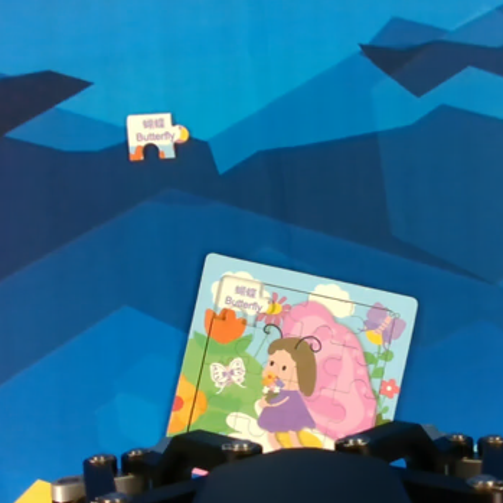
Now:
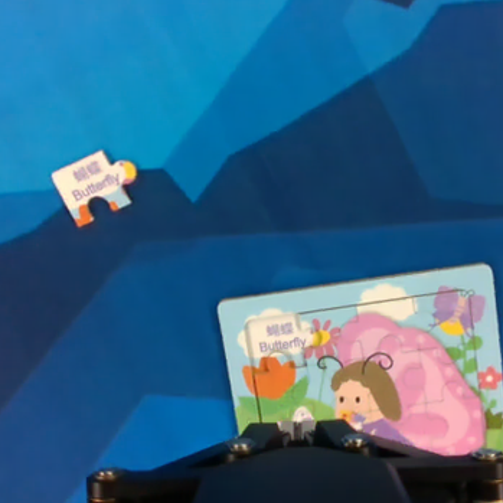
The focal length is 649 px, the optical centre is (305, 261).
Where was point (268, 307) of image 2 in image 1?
[244, 270]
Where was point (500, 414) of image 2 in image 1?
[389, 421]
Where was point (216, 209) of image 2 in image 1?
[234, 185]
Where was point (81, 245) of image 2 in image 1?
[126, 174]
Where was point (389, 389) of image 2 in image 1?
[311, 369]
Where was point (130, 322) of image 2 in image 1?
[137, 244]
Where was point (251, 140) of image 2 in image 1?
[278, 145]
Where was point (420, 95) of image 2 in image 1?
[407, 159]
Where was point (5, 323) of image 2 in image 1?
[44, 210]
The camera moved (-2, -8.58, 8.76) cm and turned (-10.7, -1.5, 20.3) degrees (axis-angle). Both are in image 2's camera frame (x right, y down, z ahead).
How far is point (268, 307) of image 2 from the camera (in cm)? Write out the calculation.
Same point in image 1: (244, 270)
Lens distortion: small
Corrected for the turn = (244, 270) rotated by (10.7, 1.5, -20.3) degrees = (246, 168)
Parallax in y = 168 - 307 = -139 px
Pixels from centre = 168 - 261 = -93 px
Depth = (focal length * move down - pixels from centre * move ahead) / parallax = (649 * (-8.58) - (-93) * 8.76) / (-139) = (-5568.42 - (-814.68)) / (-139) = -4753.74 / (-139) = 34.2 cm
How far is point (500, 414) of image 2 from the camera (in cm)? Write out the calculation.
Same point in image 1: (389, 421)
Lens distortion: small
Corrected for the turn = (389, 421) rotated by (10.7, 1.5, -20.3) degrees = (432, 259)
Parallax in y = 259 - 414 = -155 px
Pixels from centre = 259 - 261 = -2 px
Depth = (focal length * move down - pixels from centre * move ahead) / parallax = (649 * (-8.58) - (-2) * 8.76) / (-155) = (-5568.42 - (-17.52)) / (-155) = -5550.9 / (-155) = 35.8 cm
